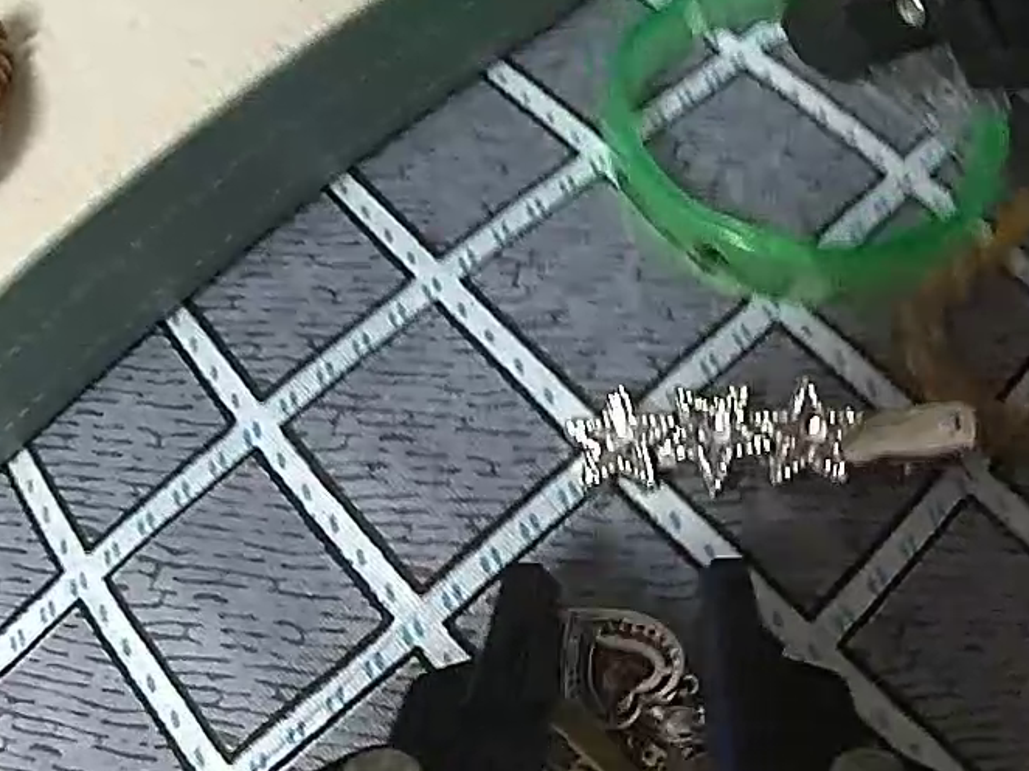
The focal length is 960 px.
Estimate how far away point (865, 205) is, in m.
0.17
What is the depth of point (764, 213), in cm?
16.9
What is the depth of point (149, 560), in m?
0.14
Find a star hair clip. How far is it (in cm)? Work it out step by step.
Location: (630, 442)
Opposite edges: (577, 446), (977, 425)
Size in the image = √((977 - 577)² + (446 - 425)²) = 401 px
Actual size ≈ 6.2 cm
Distance from the camera = focal length × actual size / size in the image = 960 × 6.2 / 401 = 14.8 cm
